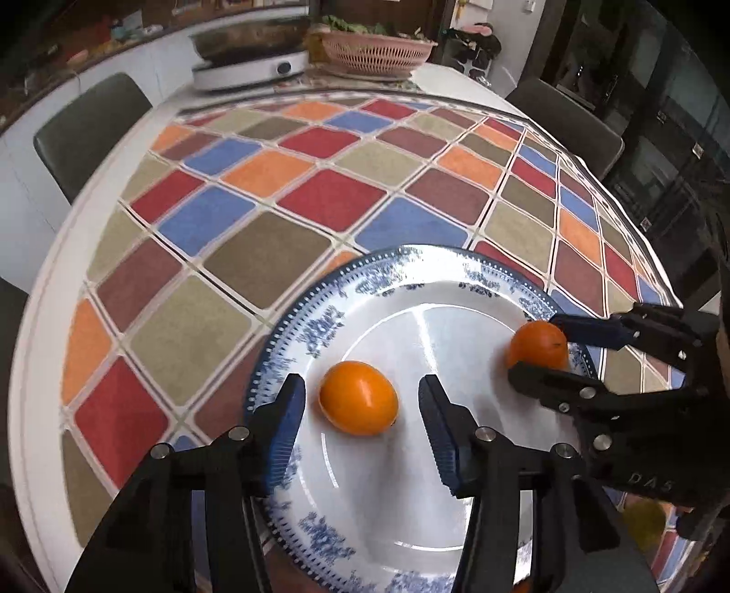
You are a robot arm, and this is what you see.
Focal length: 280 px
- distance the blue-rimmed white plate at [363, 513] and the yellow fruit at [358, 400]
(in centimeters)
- About 5.9 centimetres.
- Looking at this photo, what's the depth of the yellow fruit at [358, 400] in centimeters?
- About 11.2 centimetres.
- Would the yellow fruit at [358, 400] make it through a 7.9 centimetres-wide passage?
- Yes.
